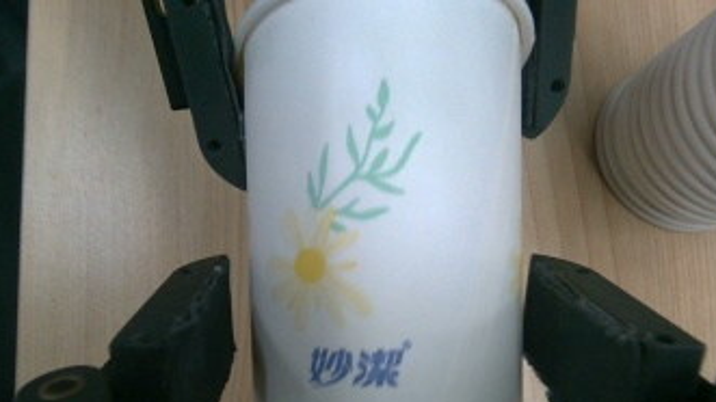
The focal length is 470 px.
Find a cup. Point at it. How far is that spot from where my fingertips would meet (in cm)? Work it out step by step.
Where the fingertips would meet: pixel (373, 286), depth ≈ 11.2 cm
Cup: pixel (383, 91), depth ≈ 6.8 cm
Forward = object depth - fingertip depth = 6.8 - 11.2 = -4.4 cm
Right of the fingertips ≈ -0.2 cm
Down from the fingertips ≈ -3.1 cm
Total distance = √(forward² + right² + down²) = √((-4.4)² + (-0.2)² + (-3.1)²) = 5.4 cm
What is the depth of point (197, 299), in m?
0.08
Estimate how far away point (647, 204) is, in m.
0.18
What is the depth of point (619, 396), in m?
0.07
